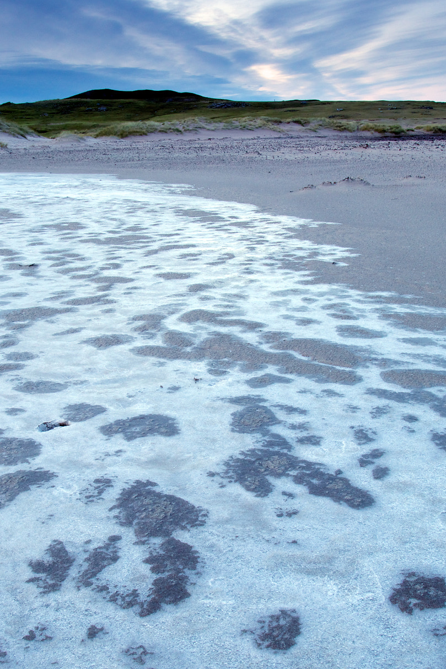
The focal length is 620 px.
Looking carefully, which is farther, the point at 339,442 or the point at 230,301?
the point at 230,301

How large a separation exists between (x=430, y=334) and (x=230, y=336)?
913 mm

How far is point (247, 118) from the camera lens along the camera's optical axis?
107 feet

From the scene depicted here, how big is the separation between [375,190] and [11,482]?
293 inches

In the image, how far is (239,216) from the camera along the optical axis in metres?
6.58

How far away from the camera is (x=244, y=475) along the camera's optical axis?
69.9 inches

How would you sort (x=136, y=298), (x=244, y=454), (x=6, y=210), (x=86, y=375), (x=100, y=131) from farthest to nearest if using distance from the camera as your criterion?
1. (x=100, y=131)
2. (x=6, y=210)
3. (x=136, y=298)
4. (x=86, y=375)
5. (x=244, y=454)

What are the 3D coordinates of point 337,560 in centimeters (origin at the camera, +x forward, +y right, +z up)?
(144, 26, -52)

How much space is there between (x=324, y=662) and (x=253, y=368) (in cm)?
145

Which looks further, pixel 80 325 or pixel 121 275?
pixel 121 275

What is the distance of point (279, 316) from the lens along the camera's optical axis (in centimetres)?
320

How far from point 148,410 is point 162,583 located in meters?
0.85

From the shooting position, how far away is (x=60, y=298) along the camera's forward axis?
3.46 metres

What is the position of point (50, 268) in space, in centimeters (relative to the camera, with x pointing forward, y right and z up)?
(422, -119, 45)

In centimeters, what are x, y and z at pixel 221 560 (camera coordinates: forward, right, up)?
(143, 0, -52)

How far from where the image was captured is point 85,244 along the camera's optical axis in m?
5.05

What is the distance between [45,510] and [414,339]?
190 cm

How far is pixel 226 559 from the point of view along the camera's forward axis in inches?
56.4

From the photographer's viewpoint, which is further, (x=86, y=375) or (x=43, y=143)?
(x=43, y=143)

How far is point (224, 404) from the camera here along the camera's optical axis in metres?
2.21

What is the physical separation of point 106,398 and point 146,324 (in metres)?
0.86

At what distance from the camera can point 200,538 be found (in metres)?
1.50

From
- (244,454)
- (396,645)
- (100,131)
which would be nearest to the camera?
(396,645)
